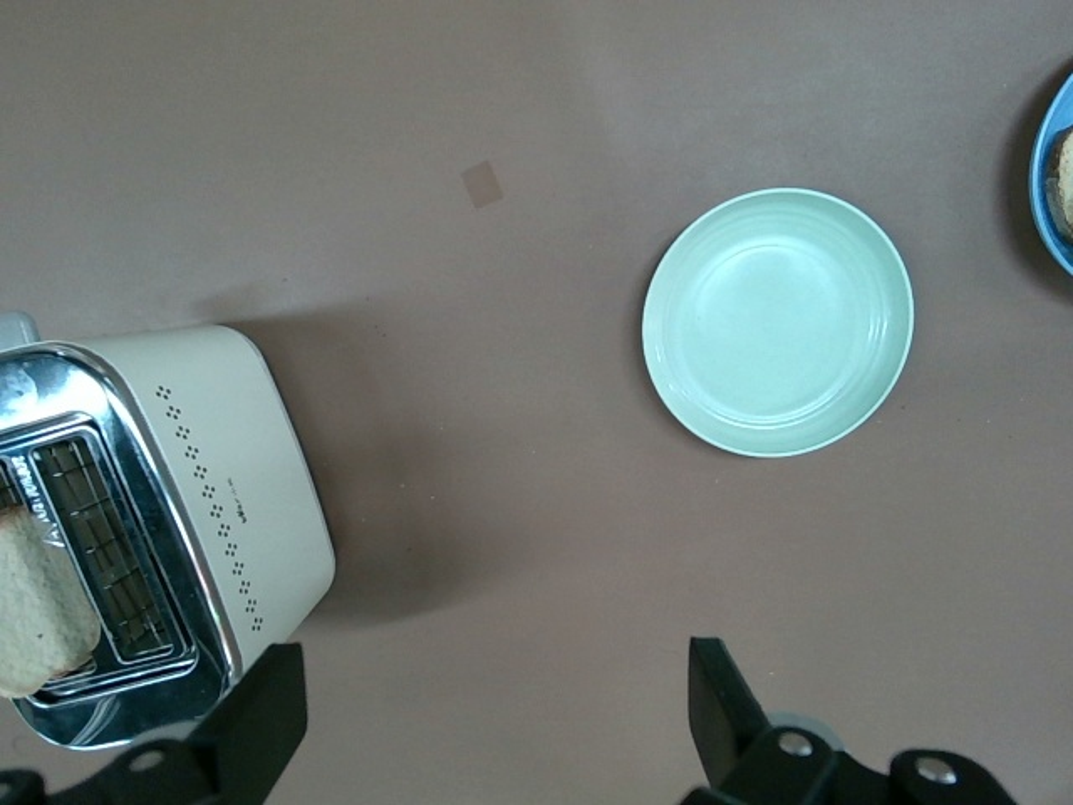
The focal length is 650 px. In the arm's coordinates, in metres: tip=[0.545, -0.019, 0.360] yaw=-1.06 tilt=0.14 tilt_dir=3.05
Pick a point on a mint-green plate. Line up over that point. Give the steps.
Mint-green plate: pixel (777, 334)
Where the gripper would land: (564, 394)
Error right in the picture ≈ 0.165 m
Error up in the picture ≈ 0.046 m
Picture right, in the arm's axes = (cos(yaw), sin(yaw)) = (cos(-1.06), sin(-1.06)) = (0.489, -0.872)
Picture up, in the arm's axes = (-sin(yaw), cos(yaw)) = (0.872, 0.489)
Move = error right · picture right + error up · picture up = 0.165 · (0.489, -0.872) + 0.046 · (0.872, 0.489) = (0.121, -0.121) m
New position = tip + move = (0.545, -0.019) + (0.121, -0.121) = (0.666, -0.140) m
Distance to move = √(0.121² + (-0.121)²) = 0.171 m
Lined up before moving (within 0.02 m)? 0.171 ≥ 0.02, so no
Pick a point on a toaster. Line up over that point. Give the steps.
Toaster: pixel (151, 445)
Where the gripper would land: (564, 394)
Error right in the picture ≈ -0.228 m
Error up in the picture ≈ 0.006 m (measured parallel to the ground, though from here the point appears below the landing spot)
Picture right, in the arm's axes = (cos(yaw), sin(yaw)) = (cos(-1.06), sin(-1.06)) = (0.489, -0.872)
Picture up, in the arm's axes = (-sin(yaw), cos(yaw)) = (0.872, 0.489)
Move = error right · picture right + error up · picture up = -0.228 · (0.489, -0.872) + 0.006 · (0.872, 0.489) = (-0.106, 0.202) m
New position = tip + move = (0.545, -0.019) + (-0.106, 0.202) = (0.439, 0.183) m
Distance to move = √((-0.106)² + 0.202²) = 0.228 m
Lined up before moving (within 0.02 m)? 0.228 ≥ 0.02, so no
